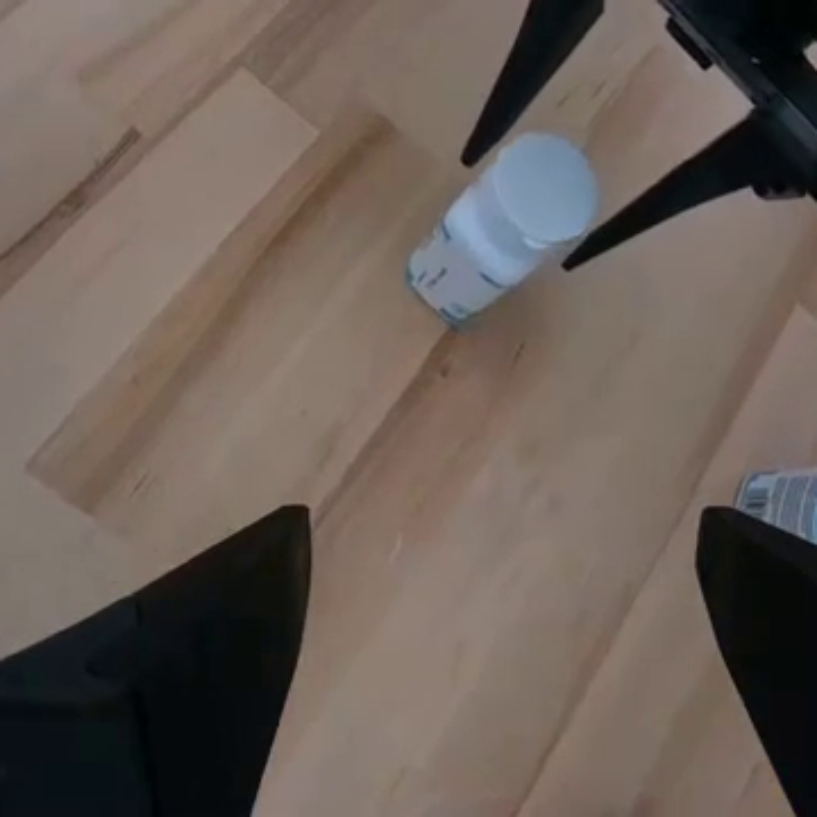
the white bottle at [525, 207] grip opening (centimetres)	3.5
